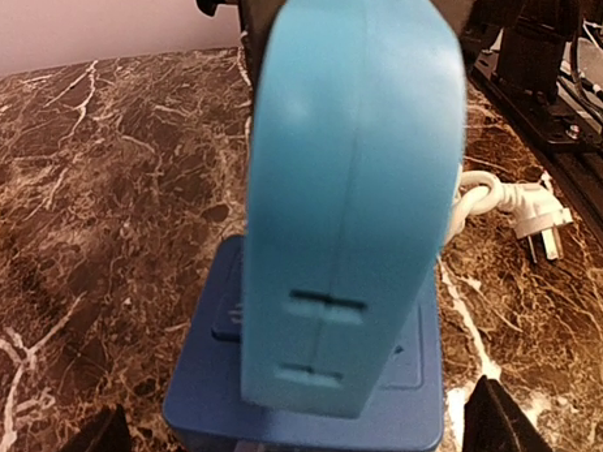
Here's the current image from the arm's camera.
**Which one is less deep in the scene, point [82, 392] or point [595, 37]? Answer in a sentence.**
Point [82, 392] is nearer the lens.

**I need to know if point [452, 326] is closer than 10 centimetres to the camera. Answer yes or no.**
no

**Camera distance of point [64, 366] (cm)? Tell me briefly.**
Somewhere near 18.4 centimetres.

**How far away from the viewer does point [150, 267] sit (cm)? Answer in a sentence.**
Point [150, 267] sits about 23.3 centimetres away.

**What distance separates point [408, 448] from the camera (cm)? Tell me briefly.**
About 7.7 centimetres.

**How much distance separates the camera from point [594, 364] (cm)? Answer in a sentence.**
Point [594, 364] sits about 18.6 centimetres away.

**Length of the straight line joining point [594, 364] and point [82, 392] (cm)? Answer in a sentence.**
It comes to 24.4 centimetres.

